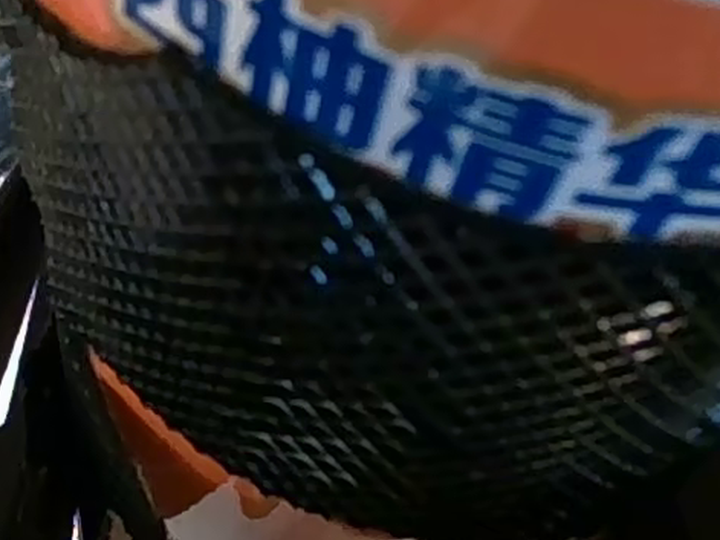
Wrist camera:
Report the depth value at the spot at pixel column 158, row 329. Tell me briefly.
I'd estimate 0.071 m.
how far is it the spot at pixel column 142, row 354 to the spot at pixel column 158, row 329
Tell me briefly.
About 0.003 m.
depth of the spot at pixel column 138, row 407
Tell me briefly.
Estimated at 0.079 m.
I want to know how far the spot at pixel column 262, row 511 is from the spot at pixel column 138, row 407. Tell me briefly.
0.013 m or so.
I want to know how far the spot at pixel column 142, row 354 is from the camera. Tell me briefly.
0.073 m.
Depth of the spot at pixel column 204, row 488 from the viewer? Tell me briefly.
I'd estimate 0.081 m.
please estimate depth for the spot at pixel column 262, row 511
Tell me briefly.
I'd estimate 0.081 m.
